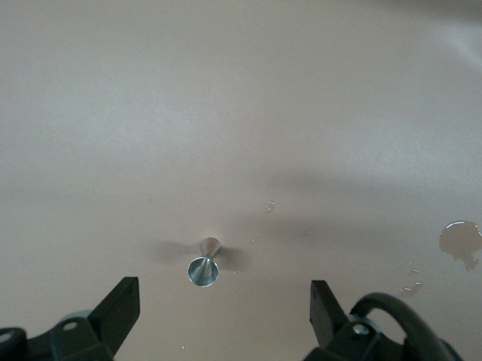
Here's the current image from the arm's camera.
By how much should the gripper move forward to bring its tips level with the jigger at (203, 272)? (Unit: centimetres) ~29.1 cm
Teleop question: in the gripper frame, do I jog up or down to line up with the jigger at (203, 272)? down
